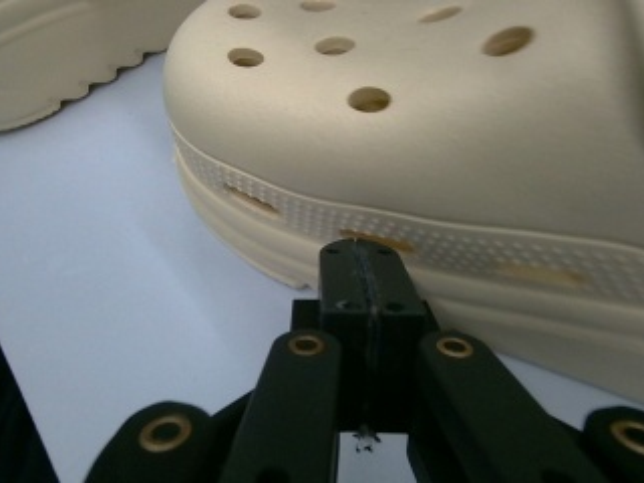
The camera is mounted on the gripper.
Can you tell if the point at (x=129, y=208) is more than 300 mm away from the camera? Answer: no
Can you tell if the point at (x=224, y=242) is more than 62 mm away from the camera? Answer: yes
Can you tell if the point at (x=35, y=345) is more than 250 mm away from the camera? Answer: no
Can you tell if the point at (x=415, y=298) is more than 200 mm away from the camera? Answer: no
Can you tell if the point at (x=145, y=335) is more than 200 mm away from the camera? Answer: no
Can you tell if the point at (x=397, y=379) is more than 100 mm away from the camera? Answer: no
